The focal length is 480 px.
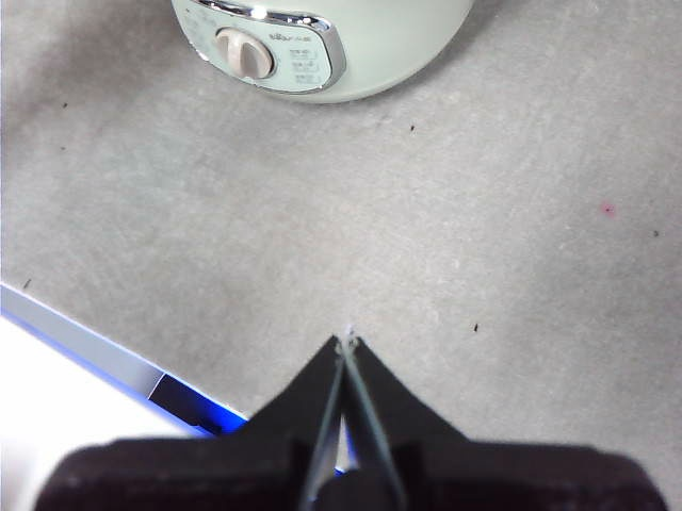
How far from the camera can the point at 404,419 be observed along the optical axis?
8.6 cm

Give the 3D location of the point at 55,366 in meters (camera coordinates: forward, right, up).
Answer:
(0.363, -0.221, -0.085)

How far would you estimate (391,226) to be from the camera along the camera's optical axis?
14.52 inches

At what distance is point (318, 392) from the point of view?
0.095 m

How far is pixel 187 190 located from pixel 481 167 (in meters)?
0.235

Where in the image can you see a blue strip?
[97,341]

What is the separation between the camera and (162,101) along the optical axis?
1.349 feet

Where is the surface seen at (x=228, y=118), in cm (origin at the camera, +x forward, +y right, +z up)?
(40.3, -10.1, 11.3)

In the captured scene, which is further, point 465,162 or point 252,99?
point 252,99

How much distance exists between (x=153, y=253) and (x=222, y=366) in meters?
0.106

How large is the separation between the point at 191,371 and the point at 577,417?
0.271m

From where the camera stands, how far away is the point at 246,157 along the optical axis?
0.393 metres

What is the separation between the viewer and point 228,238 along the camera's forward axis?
1.237 ft

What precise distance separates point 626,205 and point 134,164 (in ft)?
1.264

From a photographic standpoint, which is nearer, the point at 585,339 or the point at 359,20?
the point at 359,20

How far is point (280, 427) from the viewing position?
3.22 inches

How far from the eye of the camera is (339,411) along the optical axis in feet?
0.358

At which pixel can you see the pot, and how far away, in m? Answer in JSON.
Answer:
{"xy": [373, 44], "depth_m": 0.319}

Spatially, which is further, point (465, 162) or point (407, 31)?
point (465, 162)
